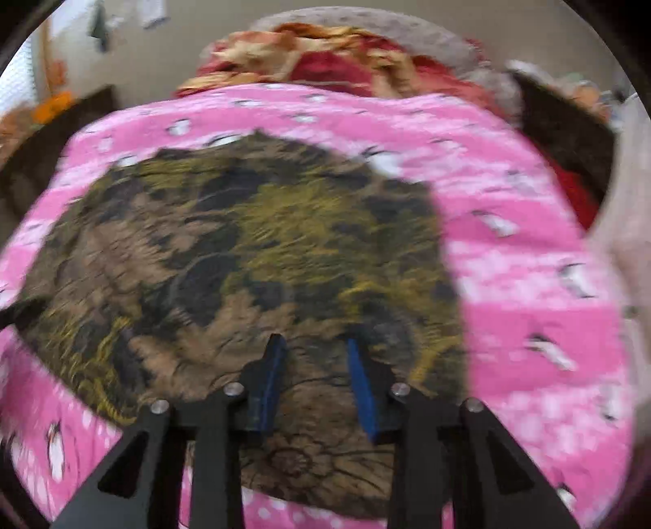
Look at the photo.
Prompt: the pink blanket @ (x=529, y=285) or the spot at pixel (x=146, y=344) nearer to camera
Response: the spot at pixel (x=146, y=344)

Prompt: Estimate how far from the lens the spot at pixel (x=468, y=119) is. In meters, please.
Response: about 0.310 m

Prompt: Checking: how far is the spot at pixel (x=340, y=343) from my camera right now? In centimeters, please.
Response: about 13.5 cm

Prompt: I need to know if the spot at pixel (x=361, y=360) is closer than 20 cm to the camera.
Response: yes

